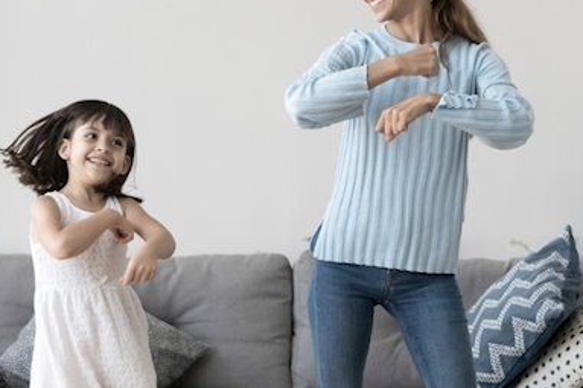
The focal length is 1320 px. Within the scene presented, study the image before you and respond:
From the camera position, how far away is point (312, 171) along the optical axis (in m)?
6.06

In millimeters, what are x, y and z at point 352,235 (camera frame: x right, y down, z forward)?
(117, 79, 2530)

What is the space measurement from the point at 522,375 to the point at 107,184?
4.50 ft

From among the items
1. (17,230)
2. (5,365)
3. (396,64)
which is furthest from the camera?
(17,230)

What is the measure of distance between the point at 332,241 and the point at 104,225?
1.47 ft

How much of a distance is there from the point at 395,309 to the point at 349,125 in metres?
0.37

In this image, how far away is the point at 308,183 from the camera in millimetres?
6059

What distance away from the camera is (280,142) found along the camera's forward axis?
6063 mm

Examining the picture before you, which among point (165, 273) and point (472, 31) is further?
point (165, 273)

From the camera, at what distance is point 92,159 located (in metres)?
2.67

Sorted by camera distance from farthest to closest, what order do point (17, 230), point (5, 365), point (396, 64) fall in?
point (17, 230), point (5, 365), point (396, 64)

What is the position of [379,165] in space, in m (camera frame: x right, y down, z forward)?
(0.17, -0.06, 2.55)

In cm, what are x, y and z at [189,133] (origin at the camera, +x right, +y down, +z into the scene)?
(-47, -28, 606)

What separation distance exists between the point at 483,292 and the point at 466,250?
7.25 ft

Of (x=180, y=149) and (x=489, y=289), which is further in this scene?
(x=180, y=149)

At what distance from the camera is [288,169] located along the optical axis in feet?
19.9

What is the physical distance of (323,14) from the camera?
20.0ft

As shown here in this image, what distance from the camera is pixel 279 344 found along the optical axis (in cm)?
381

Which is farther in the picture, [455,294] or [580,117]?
[580,117]

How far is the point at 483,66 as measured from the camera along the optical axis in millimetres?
2580

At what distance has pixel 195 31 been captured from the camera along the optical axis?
6070 millimetres

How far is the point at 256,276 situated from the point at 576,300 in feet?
3.01

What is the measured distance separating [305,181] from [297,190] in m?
0.05
